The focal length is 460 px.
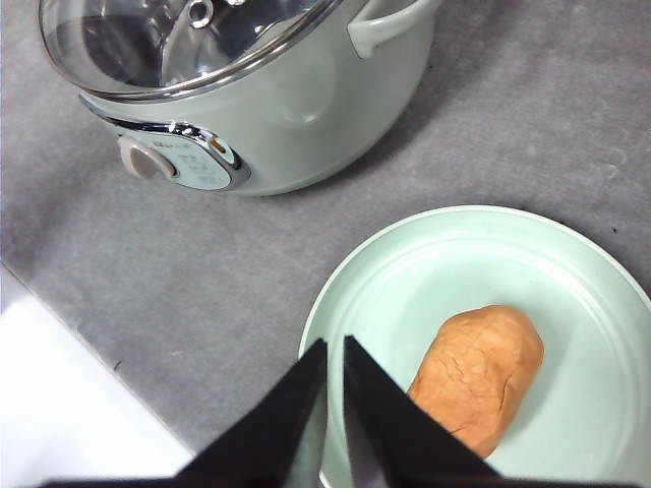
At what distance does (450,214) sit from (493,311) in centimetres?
7.3

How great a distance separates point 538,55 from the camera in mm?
331

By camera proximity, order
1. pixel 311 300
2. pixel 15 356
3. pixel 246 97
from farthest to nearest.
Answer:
pixel 15 356 → pixel 311 300 → pixel 246 97

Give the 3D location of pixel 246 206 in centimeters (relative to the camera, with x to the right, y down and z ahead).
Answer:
(-7.0, -2.9, 36.6)

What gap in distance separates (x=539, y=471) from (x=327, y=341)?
0.14 meters

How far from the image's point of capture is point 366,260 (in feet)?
0.98

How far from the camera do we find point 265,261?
1.127 feet

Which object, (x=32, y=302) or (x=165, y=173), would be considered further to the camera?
(x=32, y=302)

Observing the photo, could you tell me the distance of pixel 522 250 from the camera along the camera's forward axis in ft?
0.91

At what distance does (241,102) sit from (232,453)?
0.21 metres

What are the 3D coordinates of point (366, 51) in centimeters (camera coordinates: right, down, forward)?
(1.8, -10.4, 25.0)

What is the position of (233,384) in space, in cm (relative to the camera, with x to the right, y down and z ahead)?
(-7.0, 9.8, 31.9)

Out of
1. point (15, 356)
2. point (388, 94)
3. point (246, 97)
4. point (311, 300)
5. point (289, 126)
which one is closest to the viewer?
point (246, 97)

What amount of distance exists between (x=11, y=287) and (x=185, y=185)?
22.5cm

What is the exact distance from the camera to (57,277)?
403 millimetres

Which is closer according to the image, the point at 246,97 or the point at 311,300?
the point at 246,97

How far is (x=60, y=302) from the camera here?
0.39 m

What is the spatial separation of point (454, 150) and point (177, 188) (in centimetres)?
23.0

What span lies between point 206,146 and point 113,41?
140mm

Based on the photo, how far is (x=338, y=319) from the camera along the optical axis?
0.976 ft

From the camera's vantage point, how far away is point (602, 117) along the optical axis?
0.990 feet

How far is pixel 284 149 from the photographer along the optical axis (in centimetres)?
28.4

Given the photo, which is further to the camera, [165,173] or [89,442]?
[89,442]
